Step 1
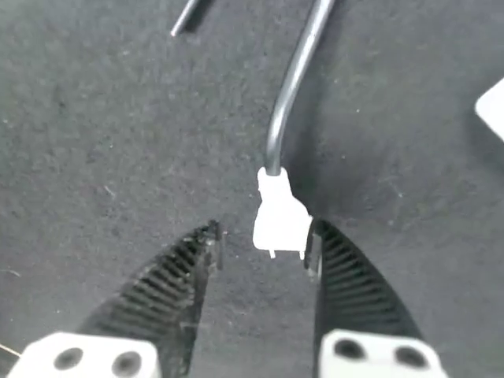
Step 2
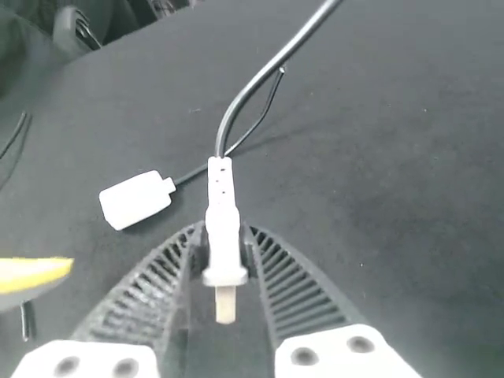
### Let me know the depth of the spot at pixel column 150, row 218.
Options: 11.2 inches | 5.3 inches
11.2 inches

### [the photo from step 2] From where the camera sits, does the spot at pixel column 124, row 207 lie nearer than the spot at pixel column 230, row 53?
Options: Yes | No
Yes

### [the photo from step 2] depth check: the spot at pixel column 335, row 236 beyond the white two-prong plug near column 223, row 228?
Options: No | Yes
Yes

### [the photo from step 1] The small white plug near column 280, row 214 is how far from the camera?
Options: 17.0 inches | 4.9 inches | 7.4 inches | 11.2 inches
4.9 inches

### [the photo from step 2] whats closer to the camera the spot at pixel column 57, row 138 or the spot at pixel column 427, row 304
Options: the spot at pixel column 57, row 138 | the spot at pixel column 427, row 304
the spot at pixel column 427, row 304

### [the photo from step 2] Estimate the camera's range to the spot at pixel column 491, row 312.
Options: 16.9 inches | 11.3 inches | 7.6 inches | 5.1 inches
7.6 inches

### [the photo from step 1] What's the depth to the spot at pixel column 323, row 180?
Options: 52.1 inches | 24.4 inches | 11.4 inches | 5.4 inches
5.4 inches

